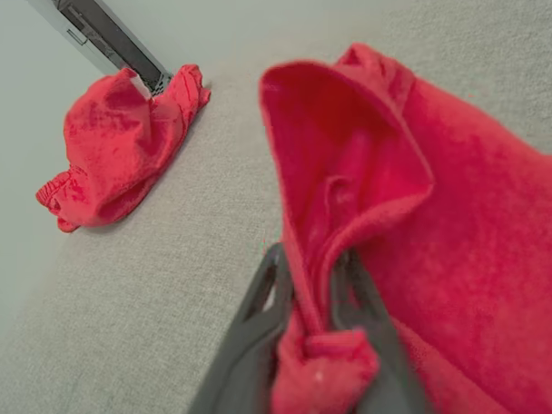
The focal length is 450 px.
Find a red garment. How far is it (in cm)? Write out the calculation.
Position in the image: (126, 128)
Endpoints: (69, 111), (164, 170)
Span in pixels = √((164 − 69)² + (170 − 111)²) = 112 px
Real span ≈ 9.6 cm
Depth = focal length × real span / span in pixels = 450 × 9.6 / 112 = 38.6 cm
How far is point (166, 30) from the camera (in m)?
1.015
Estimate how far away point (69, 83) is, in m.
0.827
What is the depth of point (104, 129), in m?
0.383
